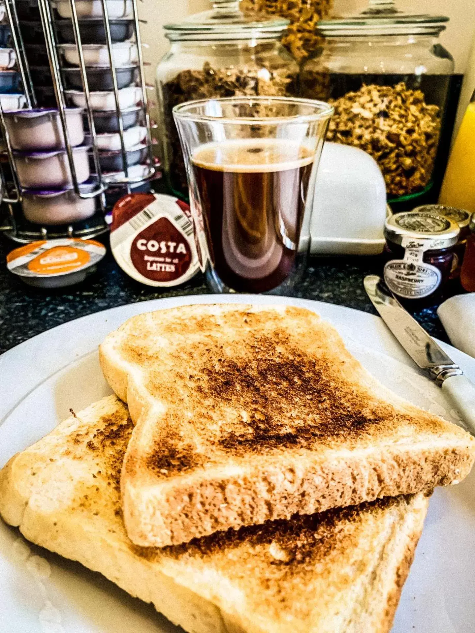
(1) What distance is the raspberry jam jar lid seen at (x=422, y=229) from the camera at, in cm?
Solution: ~39.1 cm
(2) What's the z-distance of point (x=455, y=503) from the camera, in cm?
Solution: ~29.1 cm
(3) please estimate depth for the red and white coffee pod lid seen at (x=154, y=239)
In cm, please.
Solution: ~43.2 cm
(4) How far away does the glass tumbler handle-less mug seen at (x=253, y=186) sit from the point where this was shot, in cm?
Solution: ~37.9 cm
